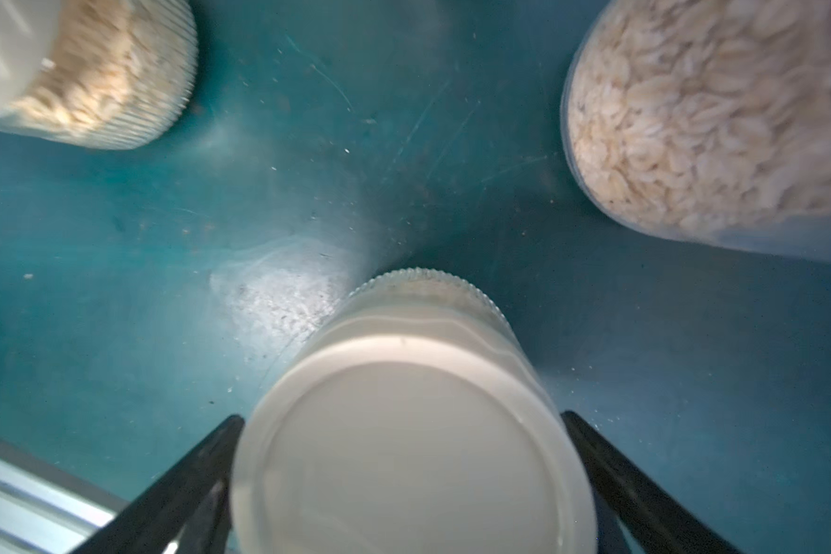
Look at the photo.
remaining TCP advance to the jar near (704, 94) = 1.0 cm
EE vertical move in image to aim at the jar near (704, 94) = up
L/R of the jar near (704, 94) w.r.t. gripper = right
